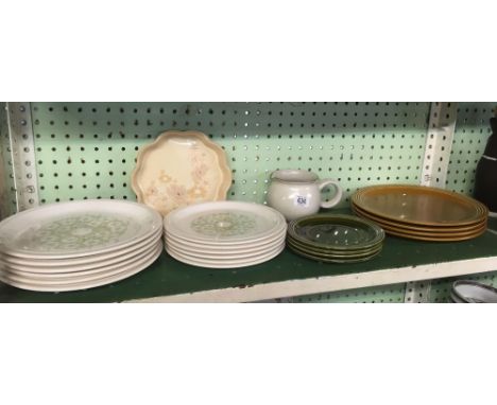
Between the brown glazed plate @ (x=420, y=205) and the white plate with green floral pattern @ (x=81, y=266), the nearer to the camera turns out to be the white plate with green floral pattern.
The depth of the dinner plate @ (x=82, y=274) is 3.4 ft.
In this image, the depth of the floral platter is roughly 4.2 ft.
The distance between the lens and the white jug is 4.1 ft.
